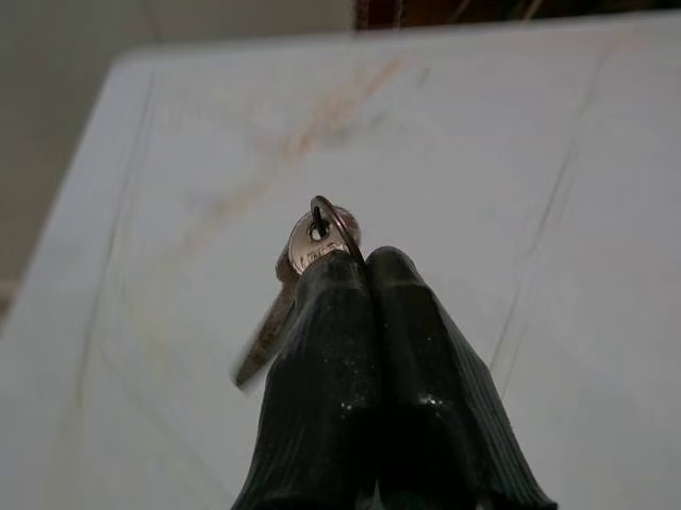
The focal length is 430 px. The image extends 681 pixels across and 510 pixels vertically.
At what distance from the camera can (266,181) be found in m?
0.187

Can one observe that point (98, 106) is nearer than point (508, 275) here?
No

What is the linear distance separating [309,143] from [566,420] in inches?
5.98

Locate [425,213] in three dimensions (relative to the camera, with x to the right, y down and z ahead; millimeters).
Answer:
(34, -14, 169)

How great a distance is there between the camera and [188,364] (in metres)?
0.125

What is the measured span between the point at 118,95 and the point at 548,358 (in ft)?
0.832

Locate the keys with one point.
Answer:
[303, 267]

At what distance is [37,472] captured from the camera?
0.108m

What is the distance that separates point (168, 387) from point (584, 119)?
217 mm

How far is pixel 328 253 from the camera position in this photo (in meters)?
0.106

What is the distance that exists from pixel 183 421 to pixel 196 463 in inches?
0.48

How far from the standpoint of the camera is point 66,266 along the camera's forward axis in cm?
15.7

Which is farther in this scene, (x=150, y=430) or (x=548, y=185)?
(x=548, y=185)

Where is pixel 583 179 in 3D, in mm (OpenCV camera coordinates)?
(103, -29, 180)

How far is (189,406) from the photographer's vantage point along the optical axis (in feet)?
0.385

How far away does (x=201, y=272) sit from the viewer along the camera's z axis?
151mm

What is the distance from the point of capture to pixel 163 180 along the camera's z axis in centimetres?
19.0

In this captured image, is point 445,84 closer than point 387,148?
No
